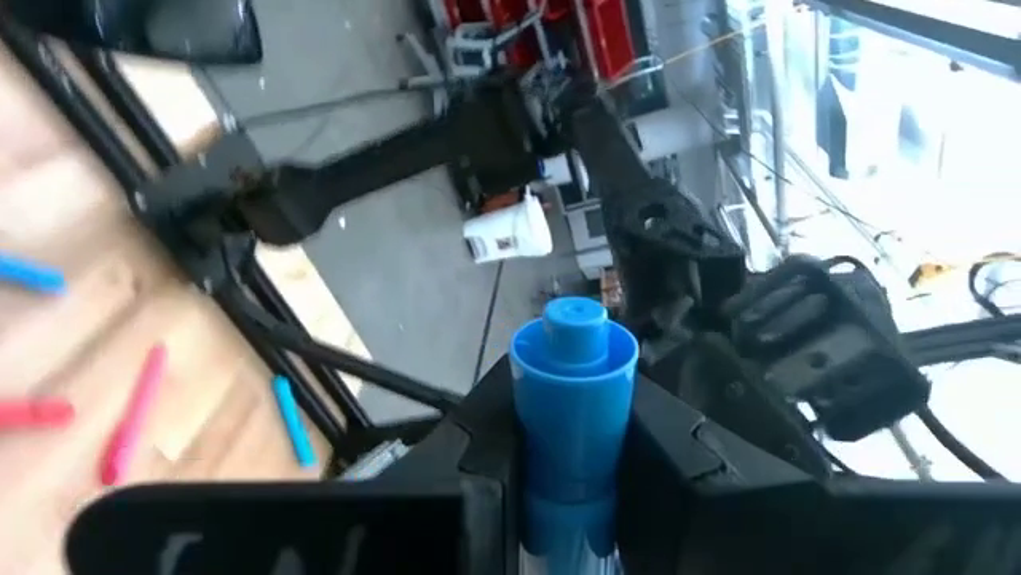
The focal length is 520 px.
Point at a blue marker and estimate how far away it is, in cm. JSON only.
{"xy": [281, 385], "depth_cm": 65.7}
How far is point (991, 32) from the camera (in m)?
1.592
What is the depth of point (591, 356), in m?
0.073
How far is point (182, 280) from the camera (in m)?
0.560
